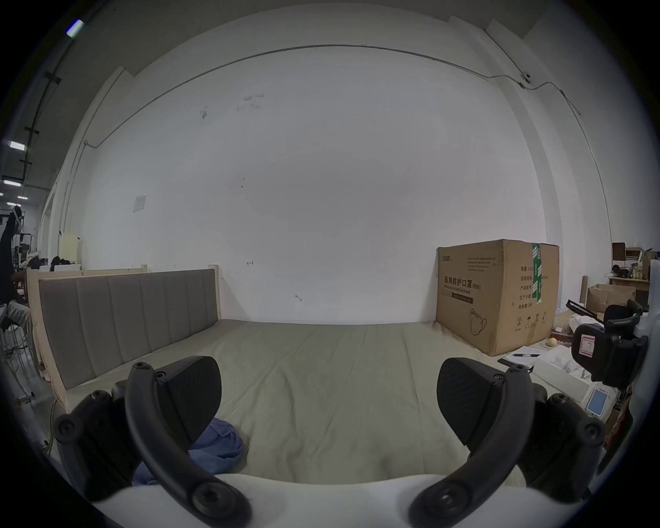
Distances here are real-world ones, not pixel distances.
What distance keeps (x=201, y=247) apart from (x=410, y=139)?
1.75 metres

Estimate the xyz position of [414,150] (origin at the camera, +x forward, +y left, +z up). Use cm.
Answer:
(118.0, -61.2, 83.4)

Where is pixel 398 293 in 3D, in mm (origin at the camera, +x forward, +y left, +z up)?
(1204, -438, -187)

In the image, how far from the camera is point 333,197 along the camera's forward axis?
1.21 meters

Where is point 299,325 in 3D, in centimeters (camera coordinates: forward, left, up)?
(116.2, 18.8, -37.7)

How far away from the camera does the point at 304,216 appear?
48.08 inches

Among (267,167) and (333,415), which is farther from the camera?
(267,167)

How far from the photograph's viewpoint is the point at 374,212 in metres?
1.20

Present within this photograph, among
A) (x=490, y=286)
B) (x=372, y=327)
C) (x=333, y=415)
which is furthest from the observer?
(x=372, y=327)

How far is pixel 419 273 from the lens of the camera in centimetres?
119.8

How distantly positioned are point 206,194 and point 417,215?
1544 mm

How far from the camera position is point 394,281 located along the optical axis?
1205 millimetres

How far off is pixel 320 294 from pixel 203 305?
74.8 cm

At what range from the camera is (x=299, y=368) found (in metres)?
0.65

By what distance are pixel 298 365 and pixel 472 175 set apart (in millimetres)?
1703

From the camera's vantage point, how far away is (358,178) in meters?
1.20

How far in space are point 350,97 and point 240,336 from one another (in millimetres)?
1868

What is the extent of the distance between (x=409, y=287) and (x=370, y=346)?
1.755 feet

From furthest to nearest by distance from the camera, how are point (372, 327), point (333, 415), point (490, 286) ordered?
point (372, 327) → point (490, 286) → point (333, 415)

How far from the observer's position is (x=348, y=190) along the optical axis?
3.965 ft

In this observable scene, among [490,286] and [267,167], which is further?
[267,167]

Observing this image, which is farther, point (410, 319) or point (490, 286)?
point (410, 319)

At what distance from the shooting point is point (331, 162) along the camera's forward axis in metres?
1.21
